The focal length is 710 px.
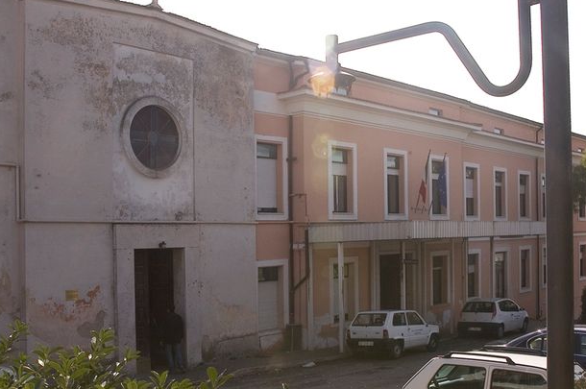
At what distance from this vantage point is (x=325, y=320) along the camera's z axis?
2338 centimetres

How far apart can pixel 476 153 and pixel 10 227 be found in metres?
21.9

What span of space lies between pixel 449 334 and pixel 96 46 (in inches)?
706

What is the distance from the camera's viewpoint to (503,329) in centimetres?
2629

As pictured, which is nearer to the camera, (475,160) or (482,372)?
(482,372)

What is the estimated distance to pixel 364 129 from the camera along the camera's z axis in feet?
82.6

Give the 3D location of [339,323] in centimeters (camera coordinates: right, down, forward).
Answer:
(144, 397, 2187)

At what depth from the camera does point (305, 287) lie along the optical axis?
22657mm

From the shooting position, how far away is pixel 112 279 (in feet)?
57.9

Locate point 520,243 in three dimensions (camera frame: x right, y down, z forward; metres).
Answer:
(11.52, 2.48, 35.70)

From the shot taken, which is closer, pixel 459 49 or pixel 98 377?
pixel 98 377

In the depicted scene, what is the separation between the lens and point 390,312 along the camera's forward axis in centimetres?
2137

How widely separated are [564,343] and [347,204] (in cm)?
2115

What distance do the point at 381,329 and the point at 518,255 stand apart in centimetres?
1692

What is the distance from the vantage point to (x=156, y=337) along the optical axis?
62.7 ft

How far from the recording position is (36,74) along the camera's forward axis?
16455mm

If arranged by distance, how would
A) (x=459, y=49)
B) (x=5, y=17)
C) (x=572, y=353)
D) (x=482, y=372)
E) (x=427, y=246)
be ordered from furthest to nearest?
(x=427, y=246) → (x=5, y=17) → (x=482, y=372) → (x=459, y=49) → (x=572, y=353)

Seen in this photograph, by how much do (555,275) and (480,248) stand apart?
29395 mm

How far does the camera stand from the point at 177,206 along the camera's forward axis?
19.1 metres

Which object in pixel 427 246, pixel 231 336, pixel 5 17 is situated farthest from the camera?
pixel 427 246

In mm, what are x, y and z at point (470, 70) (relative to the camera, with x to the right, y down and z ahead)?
(1231, -860, 4891)

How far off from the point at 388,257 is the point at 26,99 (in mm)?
15335

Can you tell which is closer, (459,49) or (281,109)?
(459,49)
